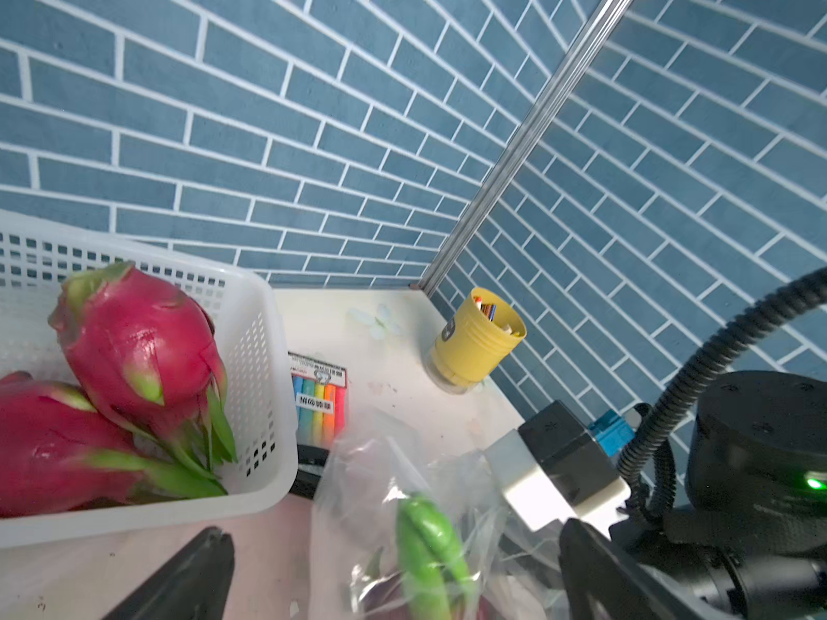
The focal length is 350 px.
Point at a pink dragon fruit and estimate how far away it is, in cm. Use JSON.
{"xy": [135, 332], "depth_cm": 23.1}
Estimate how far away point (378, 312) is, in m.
0.681
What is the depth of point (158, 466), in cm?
27.1
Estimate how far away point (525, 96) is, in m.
0.621
